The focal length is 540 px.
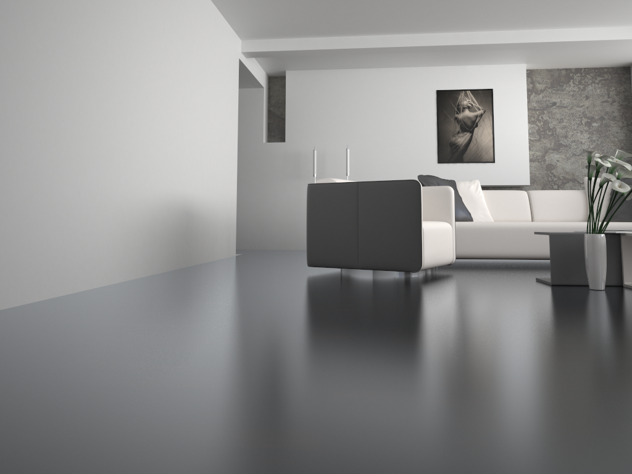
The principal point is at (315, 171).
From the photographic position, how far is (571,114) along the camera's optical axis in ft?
24.4

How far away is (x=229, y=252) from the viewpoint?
19.1ft

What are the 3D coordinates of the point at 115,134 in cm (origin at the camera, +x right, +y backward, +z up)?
(-122, -331, 22)

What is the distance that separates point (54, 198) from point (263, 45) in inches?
160

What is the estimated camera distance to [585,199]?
5343 mm

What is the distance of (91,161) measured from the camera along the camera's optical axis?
3024 mm

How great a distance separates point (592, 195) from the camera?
9.91 feet

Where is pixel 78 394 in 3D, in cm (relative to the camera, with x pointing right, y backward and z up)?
(-51, -118, -48)

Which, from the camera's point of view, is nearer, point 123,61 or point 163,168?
point 123,61

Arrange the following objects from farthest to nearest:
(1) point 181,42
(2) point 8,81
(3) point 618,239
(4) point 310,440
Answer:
(1) point 181,42 > (3) point 618,239 > (2) point 8,81 > (4) point 310,440

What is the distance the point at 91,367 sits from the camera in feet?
4.56

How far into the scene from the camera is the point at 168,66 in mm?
4162

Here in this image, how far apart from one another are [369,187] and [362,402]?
2.69 m

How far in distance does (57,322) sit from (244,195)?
18.2ft

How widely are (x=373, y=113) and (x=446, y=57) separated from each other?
4.00ft

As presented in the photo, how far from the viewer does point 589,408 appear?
109 cm

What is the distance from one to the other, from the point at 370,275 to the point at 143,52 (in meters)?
2.19

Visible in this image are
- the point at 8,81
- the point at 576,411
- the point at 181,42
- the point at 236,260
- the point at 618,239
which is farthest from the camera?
the point at 236,260

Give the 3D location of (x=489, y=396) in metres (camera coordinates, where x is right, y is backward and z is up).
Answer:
(0.37, -1.17, -0.48)

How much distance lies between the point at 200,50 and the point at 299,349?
384cm

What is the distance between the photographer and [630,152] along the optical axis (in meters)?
7.30

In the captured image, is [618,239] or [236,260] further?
[236,260]

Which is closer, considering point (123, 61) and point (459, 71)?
point (123, 61)
